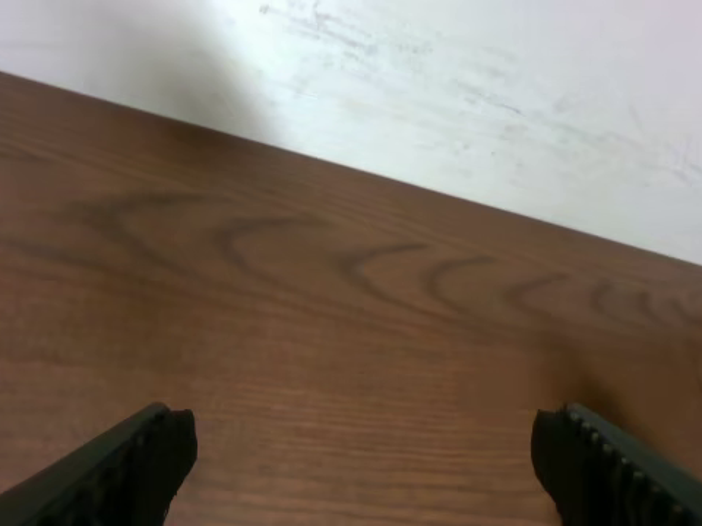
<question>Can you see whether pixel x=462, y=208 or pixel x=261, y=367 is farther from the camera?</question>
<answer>Pixel x=462, y=208</answer>
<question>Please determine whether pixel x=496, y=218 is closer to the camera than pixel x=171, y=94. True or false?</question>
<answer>False</answer>
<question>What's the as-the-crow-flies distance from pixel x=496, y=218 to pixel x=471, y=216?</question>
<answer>0.04 meters</answer>
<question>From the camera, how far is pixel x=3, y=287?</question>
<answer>0.32 meters</answer>
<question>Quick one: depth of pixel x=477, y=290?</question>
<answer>0.49 meters</answer>
